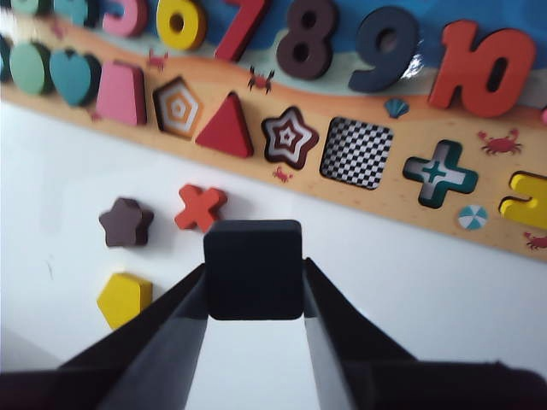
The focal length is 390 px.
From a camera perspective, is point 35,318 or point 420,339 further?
point 35,318

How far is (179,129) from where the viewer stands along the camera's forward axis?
0.261 metres

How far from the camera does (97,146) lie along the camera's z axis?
286mm

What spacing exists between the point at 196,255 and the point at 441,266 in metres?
0.158

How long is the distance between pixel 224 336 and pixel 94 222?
0.130 meters

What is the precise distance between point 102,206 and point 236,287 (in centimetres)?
21.2

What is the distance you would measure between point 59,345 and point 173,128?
19.7cm

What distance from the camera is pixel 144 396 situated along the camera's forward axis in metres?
0.067

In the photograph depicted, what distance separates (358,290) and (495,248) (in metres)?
0.079

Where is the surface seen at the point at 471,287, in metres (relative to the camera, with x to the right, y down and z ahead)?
(0.108, 0.047, 0.219)

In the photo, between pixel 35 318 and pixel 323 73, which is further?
pixel 35 318

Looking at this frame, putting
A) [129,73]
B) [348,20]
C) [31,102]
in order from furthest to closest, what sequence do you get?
[31,102]
[129,73]
[348,20]

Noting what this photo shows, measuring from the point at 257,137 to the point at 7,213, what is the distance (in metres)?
0.224

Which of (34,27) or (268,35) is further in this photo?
(34,27)

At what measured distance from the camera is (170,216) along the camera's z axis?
10.85 inches

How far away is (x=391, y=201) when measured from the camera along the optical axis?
0.225 m

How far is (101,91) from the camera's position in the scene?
0.860 feet

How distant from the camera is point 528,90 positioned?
188mm

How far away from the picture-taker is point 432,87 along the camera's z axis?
7.79 inches

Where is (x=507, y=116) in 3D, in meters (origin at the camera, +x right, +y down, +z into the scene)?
(0.114, -0.043, 0.194)

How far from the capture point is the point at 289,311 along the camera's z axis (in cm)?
11.6

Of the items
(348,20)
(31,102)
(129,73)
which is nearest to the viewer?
(348,20)

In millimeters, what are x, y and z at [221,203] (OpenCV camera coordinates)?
(-38, 0, 263)
